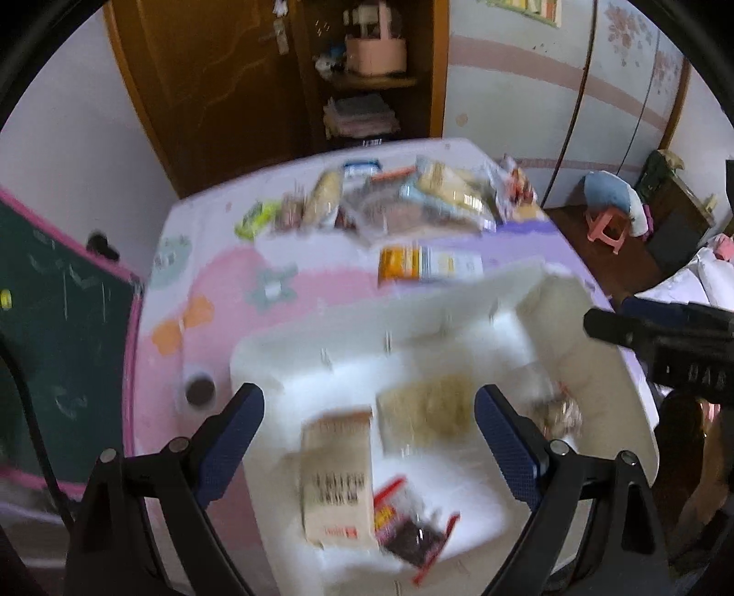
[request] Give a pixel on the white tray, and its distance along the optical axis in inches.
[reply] <367, 330>, 9.5 in
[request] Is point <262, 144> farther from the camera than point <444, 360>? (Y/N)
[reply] Y
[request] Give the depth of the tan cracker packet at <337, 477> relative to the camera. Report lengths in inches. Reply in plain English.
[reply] About 8.2 in.
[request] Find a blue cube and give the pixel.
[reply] I can't find the blue cube in this picture.
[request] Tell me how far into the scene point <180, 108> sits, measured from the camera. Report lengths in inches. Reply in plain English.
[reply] Somewhere near 35.4 in.
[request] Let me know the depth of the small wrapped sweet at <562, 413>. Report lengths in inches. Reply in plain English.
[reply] Roughly 7.9 in from the viewpoint.
